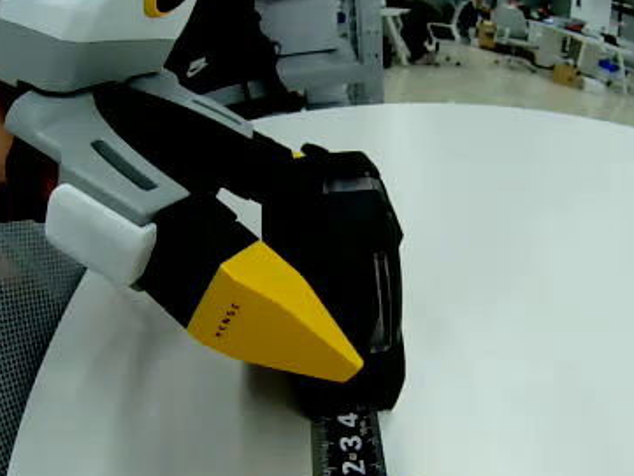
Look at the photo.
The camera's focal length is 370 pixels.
**Question:** For the log: distance between the point at column 76, row 359 and the point at column 220, row 411? I need it in m.
**Answer:** 0.116

**Question:** How far is the point at column 76, row 359 from me, looking through this camera? I need it in m.
**Answer:** 0.189

**Question:** Please tell me the depth of the case at pixel column 353, row 267 as seen from the camera. I need it in m.
**Answer:** 0.121

**Question:** The point at column 262, row 434 is how far from the case at pixel column 353, row 267? I need it in m.
**Answer:** 0.081

**Question:** What's the z-distance of the point at column 543, row 271 from the camera? I need it in m.
**Answer:** 0.197

**Question:** Am I right that the point at column 299, row 360 is closer to the camera than the point at column 220, row 411, or not? (yes/no)
**Answer:** yes

**Question:** Any idea how far the point at column 583, row 367 is from the point at column 543, row 271? I need it in m.
**Answer:** 0.072

**Question:** What depth does the camera see the point at column 583, row 367 at? I need it in m.
**Answer:** 0.141

